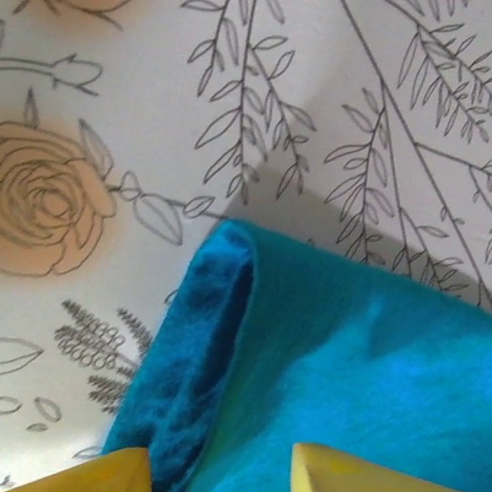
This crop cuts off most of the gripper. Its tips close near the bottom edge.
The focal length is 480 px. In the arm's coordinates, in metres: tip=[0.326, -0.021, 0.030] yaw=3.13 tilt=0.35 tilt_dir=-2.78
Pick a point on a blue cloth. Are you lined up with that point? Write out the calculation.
Blue cloth: pixel (288, 342)
Spot straight below the gripper: (205, 439)
Offset right in the picture: about 0.019 m
Offset up in the picture: about 0.020 m
Picture right, in the arm's axes = (cos(yaw), sin(yaw)) = (cos(3.13), sin(3.13)) = (-1.000, 0.012)
Picture up, in the arm's axes = (-sin(yaw), cos(yaw)) = (-0.012, -1.000)
Move = offset right * picture right + offset up * picture up = 0.019 * (-1.000, 0.012) + 0.020 * (-0.012, -1.000) = (-0.019, -0.020) m
Goal = tip + move = (0.326, -0.021) + (-0.019, -0.020) = (0.307, -0.041) m
Distance to move = sqrt((-0.019)^2 + (-0.020)^2) = 0.028 m
Lined up (within 0.02 m)? 0.028 >= 0.02, so no
